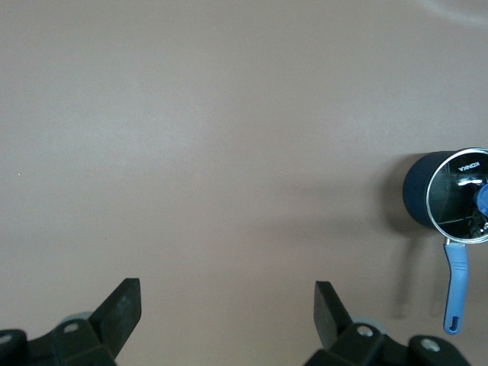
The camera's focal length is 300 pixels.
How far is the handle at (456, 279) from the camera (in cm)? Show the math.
Actual size ≈ 16.7 cm
Edges: (456, 242), (456, 333)
Size in pixels = 333 - 242 = 91 px
Depth = focal length * actual size / size in pixels = 300 * 16.7 / 91 = 55.1 cm
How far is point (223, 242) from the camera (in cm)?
60.6
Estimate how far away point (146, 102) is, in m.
0.573
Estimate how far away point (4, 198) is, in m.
0.582
